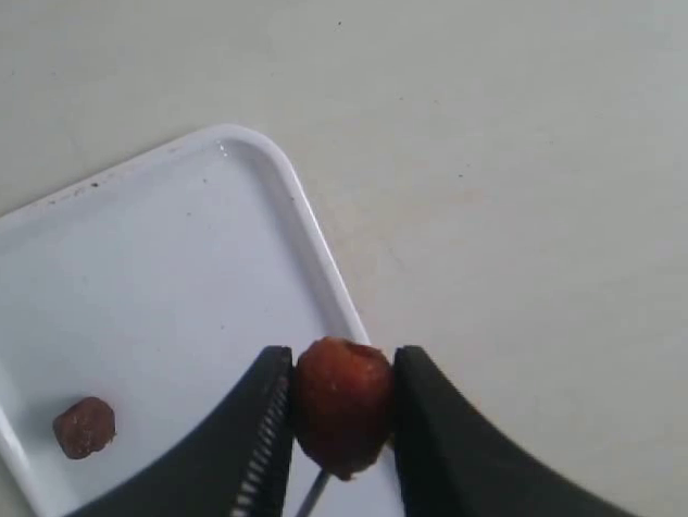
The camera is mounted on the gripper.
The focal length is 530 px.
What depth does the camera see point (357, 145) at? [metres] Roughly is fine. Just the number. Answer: 0.24
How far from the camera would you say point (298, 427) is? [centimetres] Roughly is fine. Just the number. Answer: 11
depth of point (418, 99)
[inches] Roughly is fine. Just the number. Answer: 9
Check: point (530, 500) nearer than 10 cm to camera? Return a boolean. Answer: true
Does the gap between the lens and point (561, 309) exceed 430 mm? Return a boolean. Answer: false
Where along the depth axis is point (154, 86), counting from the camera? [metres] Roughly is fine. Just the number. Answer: 0.24
